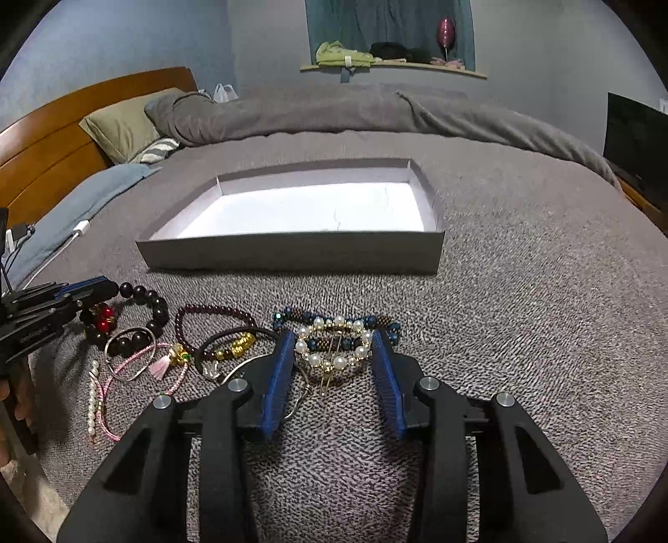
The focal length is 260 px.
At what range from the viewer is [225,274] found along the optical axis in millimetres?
210

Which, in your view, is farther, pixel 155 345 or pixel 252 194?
pixel 252 194

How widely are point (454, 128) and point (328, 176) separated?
506mm

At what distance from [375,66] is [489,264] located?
2.296 m

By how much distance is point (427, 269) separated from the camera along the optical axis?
184 mm

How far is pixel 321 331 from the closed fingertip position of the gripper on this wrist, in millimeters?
18

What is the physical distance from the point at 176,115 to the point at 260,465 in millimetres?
1257

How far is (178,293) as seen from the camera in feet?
0.650

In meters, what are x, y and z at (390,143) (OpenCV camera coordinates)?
(0.137, -0.298, 0.524)

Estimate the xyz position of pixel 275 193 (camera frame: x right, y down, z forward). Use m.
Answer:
(-0.078, -0.114, 0.345)

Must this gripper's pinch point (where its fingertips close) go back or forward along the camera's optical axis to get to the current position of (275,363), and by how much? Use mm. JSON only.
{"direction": "back", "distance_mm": 39}

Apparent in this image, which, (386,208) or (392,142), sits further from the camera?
(392,142)

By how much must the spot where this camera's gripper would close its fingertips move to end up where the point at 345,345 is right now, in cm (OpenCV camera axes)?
(0.7, 0.2, 0.7)

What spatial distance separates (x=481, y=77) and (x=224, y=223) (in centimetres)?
245.6

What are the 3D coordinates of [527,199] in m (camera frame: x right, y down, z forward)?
(0.281, -0.107, 0.275)

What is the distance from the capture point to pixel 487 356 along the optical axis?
117 mm

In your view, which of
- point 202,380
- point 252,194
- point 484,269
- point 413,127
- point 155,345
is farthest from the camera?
point 413,127

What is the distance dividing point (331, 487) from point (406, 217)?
0.238 m

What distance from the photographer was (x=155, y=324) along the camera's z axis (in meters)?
0.164

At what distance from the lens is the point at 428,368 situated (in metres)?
0.120

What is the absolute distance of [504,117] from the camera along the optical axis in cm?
53.1

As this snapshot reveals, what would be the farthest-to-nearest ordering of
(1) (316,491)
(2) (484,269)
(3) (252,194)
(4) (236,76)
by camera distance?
(4) (236,76) > (3) (252,194) > (2) (484,269) > (1) (316,491)

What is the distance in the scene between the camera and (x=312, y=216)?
27.6 centimetres

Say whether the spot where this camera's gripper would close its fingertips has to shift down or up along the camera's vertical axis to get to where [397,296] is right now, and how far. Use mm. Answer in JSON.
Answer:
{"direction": "up", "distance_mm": 22}

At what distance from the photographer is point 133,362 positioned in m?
0.136

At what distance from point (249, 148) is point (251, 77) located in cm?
200.3

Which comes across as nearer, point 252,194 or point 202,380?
point 202,380
